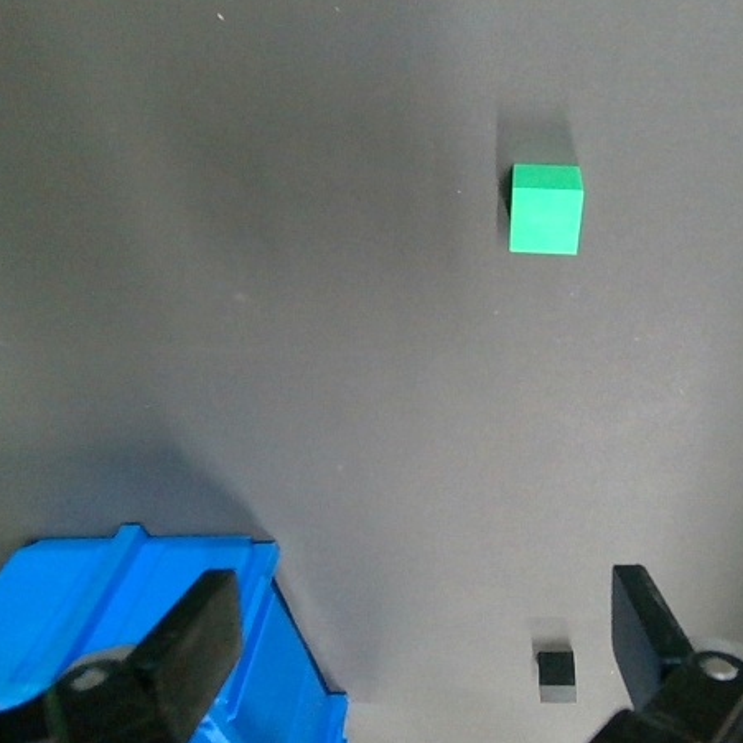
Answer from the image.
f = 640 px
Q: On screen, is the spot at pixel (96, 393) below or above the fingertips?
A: above
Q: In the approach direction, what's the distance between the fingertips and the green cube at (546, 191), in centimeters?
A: approx. 16.5 centimeters
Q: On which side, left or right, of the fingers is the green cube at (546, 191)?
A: right
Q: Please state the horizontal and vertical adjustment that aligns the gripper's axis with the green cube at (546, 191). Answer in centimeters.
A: 4.9 centimeters right, 13.6 centimeters up
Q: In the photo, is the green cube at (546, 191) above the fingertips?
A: yes
